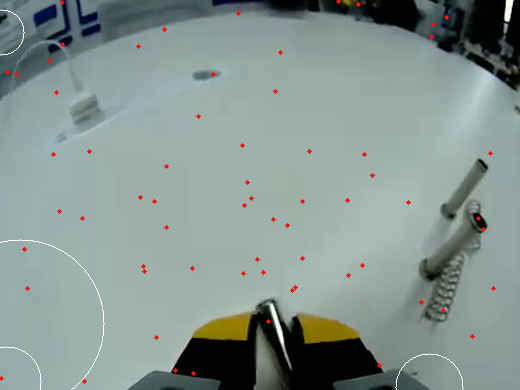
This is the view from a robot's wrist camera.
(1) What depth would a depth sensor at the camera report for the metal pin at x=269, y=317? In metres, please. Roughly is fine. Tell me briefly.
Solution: Roughly 0.11 metres from the viewpoint.
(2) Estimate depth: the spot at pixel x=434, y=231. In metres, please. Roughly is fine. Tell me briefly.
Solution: About 0.16 metres from the camera.
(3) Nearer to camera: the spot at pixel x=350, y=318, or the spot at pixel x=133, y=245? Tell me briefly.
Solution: The spot at pixel x=350, y=318.
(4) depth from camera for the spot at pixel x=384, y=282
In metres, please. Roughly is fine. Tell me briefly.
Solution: Estimated at 0.13 metres.
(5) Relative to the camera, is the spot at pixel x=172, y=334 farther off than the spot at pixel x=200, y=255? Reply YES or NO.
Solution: NO
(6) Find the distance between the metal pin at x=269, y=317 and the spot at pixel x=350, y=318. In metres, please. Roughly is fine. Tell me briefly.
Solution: Estimated: 0.05 metres.
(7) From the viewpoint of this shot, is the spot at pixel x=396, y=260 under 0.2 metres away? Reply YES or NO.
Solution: YES
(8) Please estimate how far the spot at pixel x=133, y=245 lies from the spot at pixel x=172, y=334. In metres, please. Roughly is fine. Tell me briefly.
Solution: I'd say 0.06 metres.
